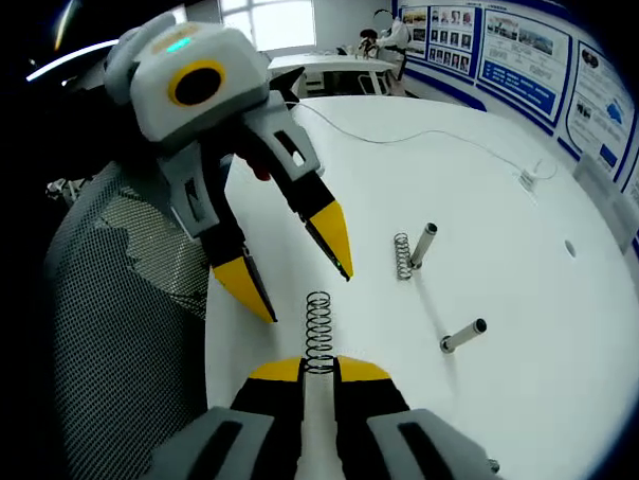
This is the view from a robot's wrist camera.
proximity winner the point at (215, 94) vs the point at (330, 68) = point at (215, 94)
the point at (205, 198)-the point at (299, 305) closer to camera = point at (205, 198)
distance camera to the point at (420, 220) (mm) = 261
